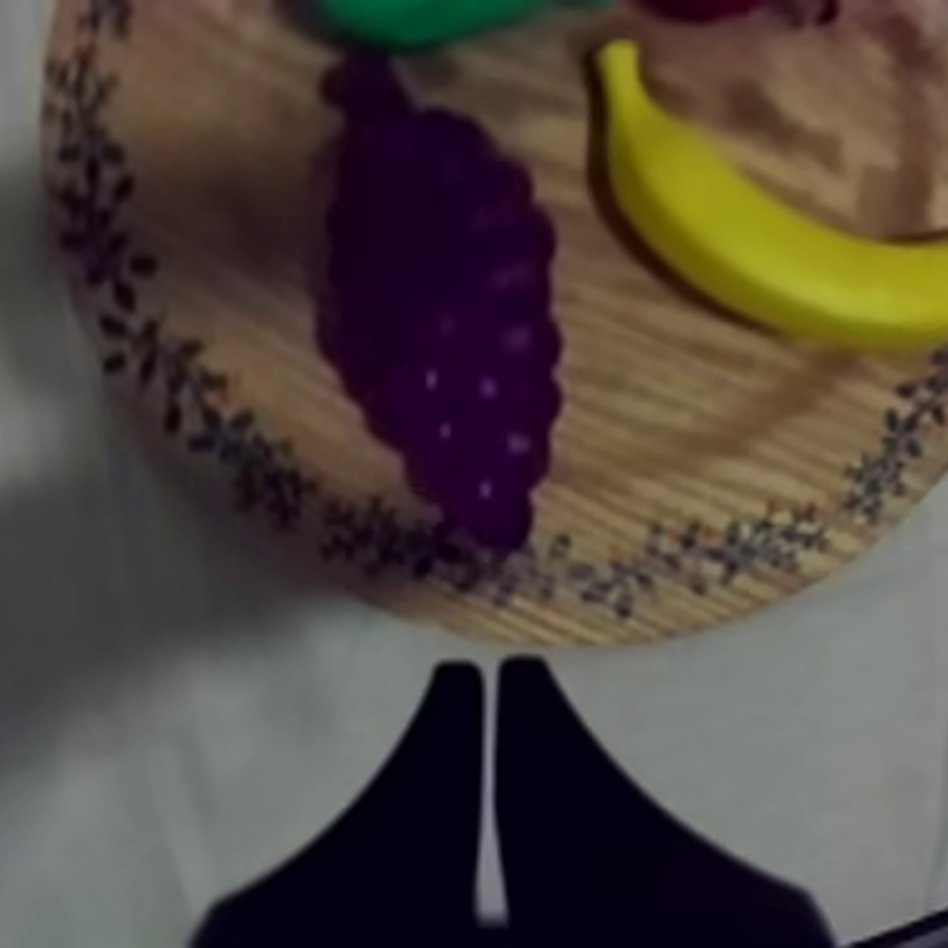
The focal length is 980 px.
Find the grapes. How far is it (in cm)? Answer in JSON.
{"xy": [439, 316], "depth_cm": 22.8}
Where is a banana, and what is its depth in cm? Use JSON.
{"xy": [808, 255], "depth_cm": 25.4}
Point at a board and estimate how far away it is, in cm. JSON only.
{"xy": [757, 429], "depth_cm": 29.6}
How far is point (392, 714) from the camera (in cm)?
30.6
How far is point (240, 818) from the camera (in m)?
0.307
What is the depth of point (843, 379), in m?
0.296
